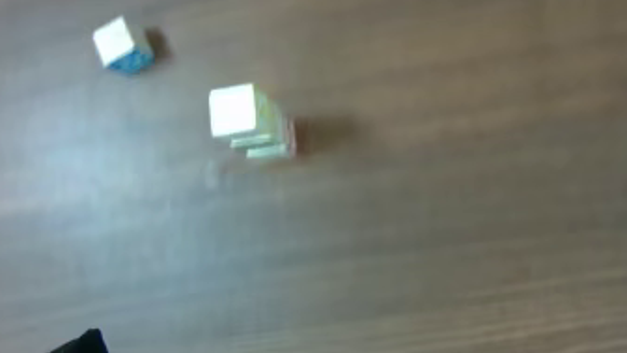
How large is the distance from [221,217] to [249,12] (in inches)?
6.75

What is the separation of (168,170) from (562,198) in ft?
1.03

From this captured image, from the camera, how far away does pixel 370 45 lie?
480 mm

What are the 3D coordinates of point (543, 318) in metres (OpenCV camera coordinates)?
(0.165, 0.102, 0.418)

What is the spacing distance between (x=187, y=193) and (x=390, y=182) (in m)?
0.17

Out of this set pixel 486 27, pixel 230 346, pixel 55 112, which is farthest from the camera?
pixel 55 112

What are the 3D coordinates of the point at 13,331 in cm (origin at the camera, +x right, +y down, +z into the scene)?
(-24.2, 12.6, 54.0)

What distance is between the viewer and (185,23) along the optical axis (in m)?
0.53

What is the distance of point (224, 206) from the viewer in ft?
1.64

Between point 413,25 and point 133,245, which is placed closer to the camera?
point 413,25

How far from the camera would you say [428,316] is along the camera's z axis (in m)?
0.44

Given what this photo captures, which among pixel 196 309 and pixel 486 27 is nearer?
pixel 486 27

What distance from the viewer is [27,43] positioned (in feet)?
1.88

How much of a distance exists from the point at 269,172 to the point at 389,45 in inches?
5.45

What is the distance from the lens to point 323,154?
0.48m

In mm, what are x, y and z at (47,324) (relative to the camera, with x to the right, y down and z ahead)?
(-213, 119, 532)

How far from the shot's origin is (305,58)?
0.49 metres

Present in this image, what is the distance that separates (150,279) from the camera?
511mm

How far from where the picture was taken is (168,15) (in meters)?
0.54

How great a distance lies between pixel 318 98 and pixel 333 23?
0.207 feet

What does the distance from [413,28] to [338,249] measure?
182 mm

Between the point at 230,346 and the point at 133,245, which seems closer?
the point at 230,346

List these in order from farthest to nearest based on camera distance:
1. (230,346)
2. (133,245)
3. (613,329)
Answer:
(133,245) > (230,346) > (613,329)
